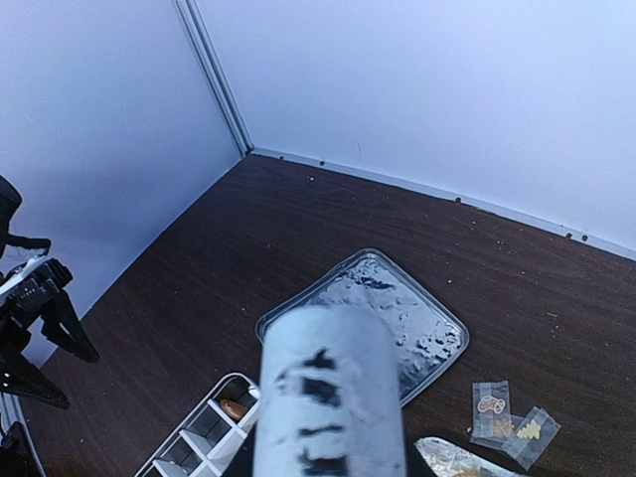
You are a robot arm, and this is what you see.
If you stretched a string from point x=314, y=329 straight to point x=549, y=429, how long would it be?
31.2cm
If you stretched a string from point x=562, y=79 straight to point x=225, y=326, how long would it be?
51.0cm
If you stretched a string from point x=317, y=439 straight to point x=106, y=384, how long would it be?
47.4cm
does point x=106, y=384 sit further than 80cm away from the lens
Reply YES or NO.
NO
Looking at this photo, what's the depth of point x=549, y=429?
23.8cm
